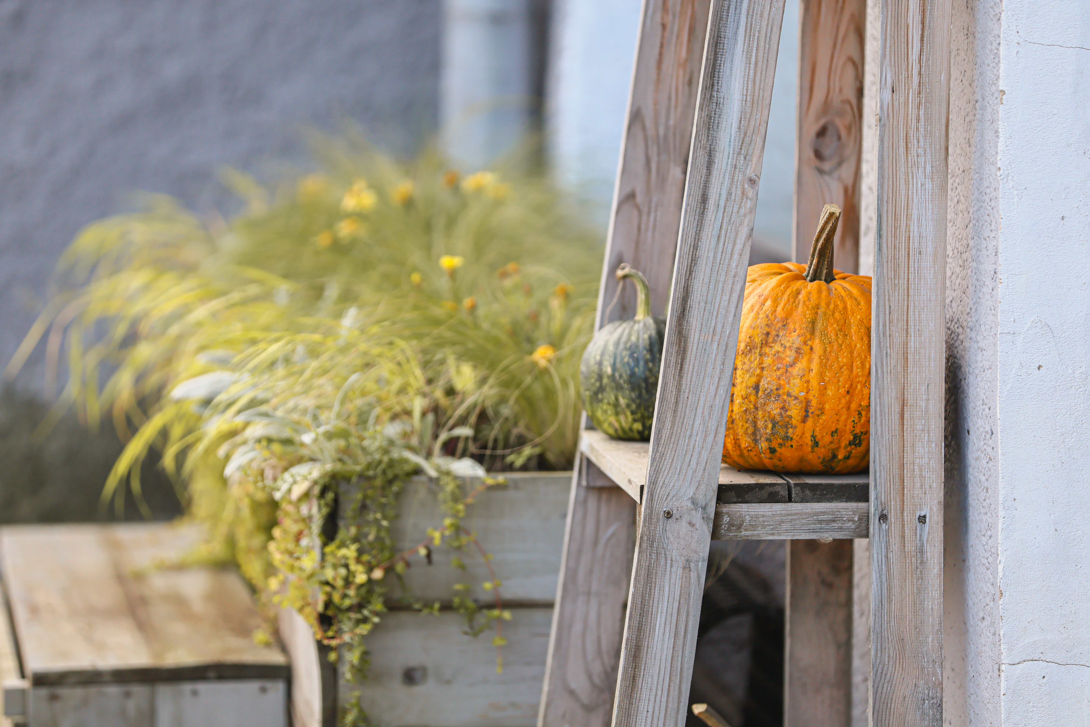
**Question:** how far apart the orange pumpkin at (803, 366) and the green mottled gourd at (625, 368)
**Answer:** ~9.2 inches

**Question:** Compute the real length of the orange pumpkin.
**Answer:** ~8.8 inches

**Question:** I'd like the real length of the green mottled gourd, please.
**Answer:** ~6.5 inches

